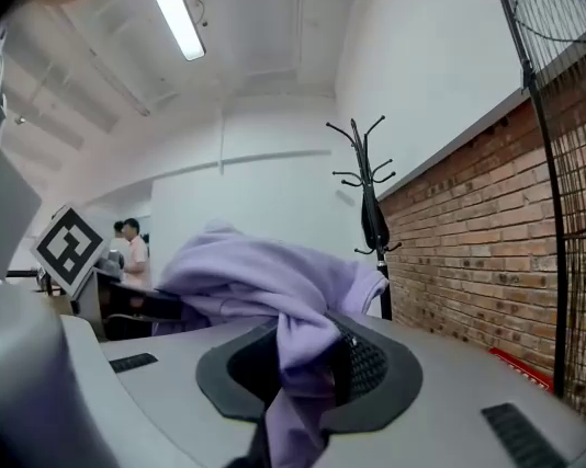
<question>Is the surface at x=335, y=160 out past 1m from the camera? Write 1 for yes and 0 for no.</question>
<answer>1</answer>
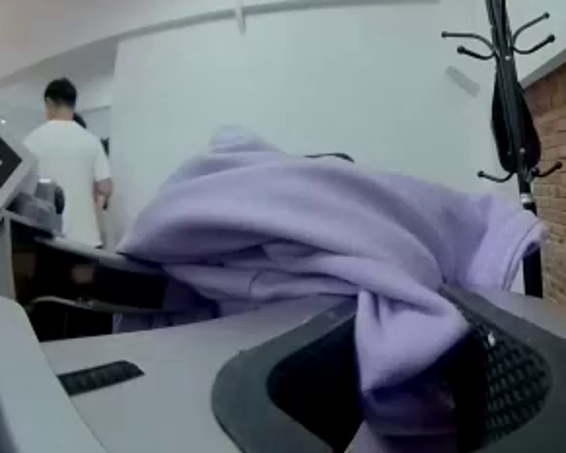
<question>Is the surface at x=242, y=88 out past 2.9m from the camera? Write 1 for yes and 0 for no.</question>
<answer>0</answer>
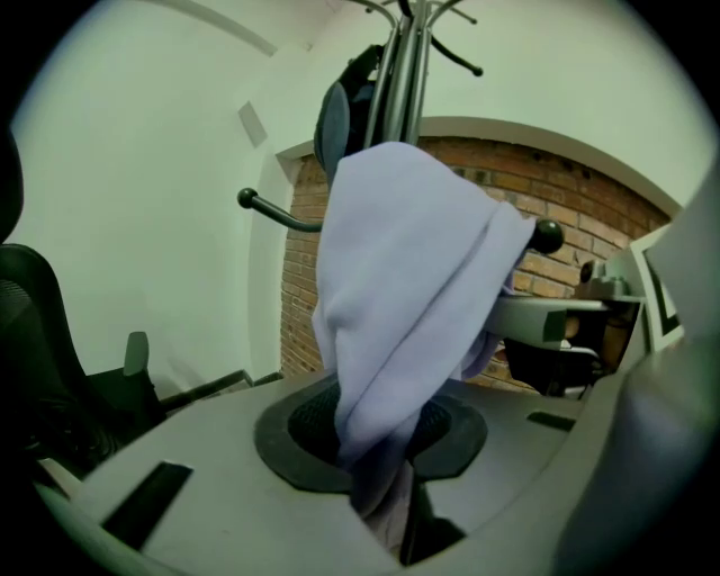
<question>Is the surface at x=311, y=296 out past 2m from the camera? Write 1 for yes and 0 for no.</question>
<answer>0</answer>
